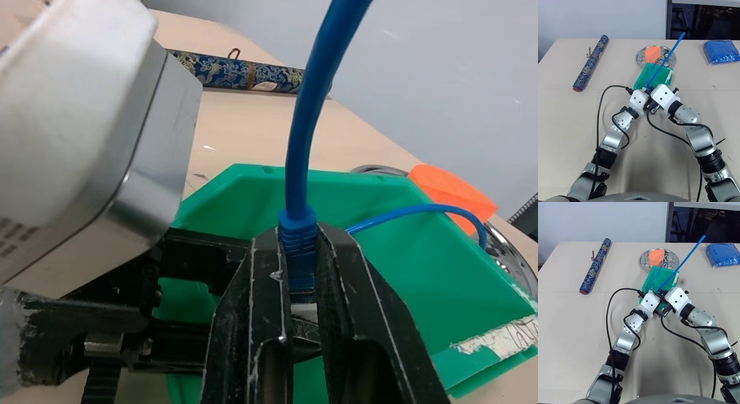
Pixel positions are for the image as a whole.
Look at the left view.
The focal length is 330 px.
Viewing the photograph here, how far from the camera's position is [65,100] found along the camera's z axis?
0.06 m

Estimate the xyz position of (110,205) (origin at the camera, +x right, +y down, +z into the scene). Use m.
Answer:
(-0.029, 0.001, 0.062)

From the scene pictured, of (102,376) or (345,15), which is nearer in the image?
(345,15)

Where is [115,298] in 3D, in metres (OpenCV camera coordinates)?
(-0.042, 0.027, 0.092)

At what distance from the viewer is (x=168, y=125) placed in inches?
2.95

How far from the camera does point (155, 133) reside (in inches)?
2.74

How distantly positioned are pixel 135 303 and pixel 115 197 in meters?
0.04

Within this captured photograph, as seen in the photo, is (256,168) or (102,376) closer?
(102,376)

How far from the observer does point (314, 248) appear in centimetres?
9.0

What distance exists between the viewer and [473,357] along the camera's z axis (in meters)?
0.13

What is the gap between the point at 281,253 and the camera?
0.251 ft

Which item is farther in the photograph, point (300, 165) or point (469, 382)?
point (469, 382)

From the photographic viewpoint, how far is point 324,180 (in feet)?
0.60

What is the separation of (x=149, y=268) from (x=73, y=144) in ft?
0.17

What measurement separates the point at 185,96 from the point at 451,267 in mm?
187

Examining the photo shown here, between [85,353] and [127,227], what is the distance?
0.208 feet

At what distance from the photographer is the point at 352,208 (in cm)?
20.2
